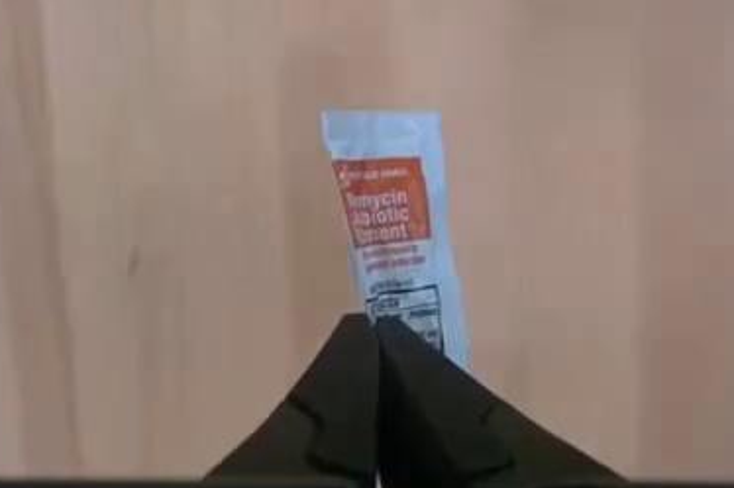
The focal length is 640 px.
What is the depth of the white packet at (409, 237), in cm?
11.2
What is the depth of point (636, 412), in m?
0.261
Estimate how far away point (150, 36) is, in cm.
25.3
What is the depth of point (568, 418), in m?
0.262
